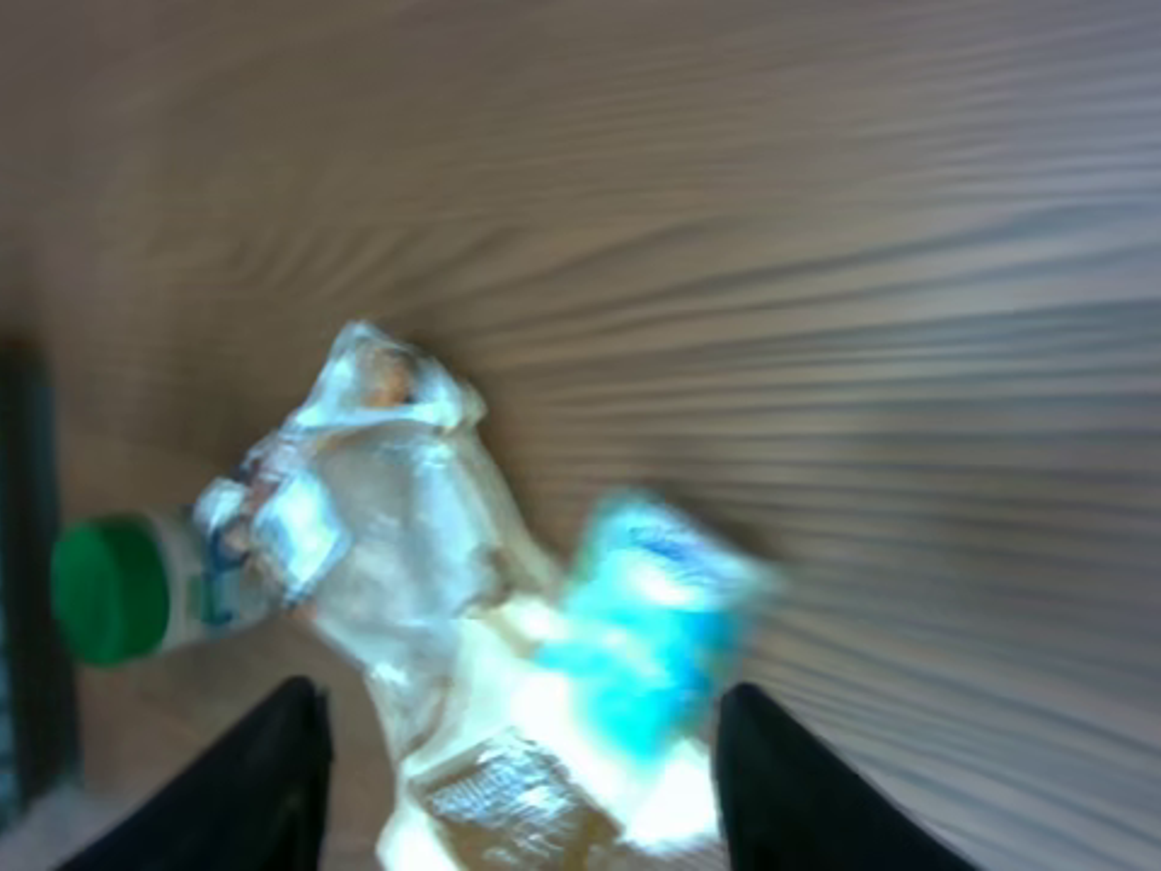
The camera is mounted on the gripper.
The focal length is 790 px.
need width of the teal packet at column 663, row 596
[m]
0.052 m
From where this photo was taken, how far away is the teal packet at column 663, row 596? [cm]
22.5 cm
